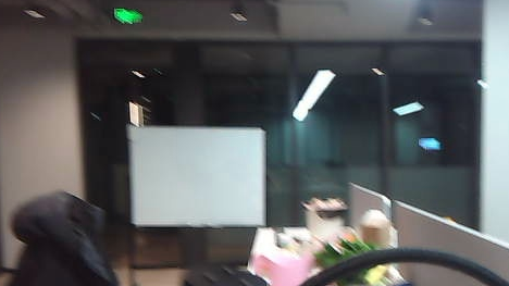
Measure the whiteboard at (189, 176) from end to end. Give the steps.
Real size: about 79.8 cm
Opposite edges: (131, 176), (264, 176)
Size in the image = 264 - 131 = 133 px
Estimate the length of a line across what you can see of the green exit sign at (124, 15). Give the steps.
Real size: about 22.1 cm
Opposite edges: (114, 15), (141, 15)
Size in the image = 141 - 114 = 27 px
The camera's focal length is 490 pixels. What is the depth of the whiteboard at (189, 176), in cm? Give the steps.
Distance from the camera = focal length * real size / size in the image = 490 * 79.8 / 133 = 294.0 cm
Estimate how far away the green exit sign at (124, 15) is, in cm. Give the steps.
Distance from the camera = focal length * real size / size in the image = 490 * 22.1 / 27 = 401.1 cm
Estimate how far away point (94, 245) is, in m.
1.412
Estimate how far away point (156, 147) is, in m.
2.956
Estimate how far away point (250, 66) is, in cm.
443.5
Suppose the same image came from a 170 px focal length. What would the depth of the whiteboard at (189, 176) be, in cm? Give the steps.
Distance from the camera = focal length * real size / size in the image = 170 * 79.8 / 133 = 102.0 cm
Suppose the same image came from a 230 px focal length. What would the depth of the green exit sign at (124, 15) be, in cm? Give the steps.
Distance from the camera = focal length * real size / size in the image = 230 * 22.1 / 27 = 188.3 cm
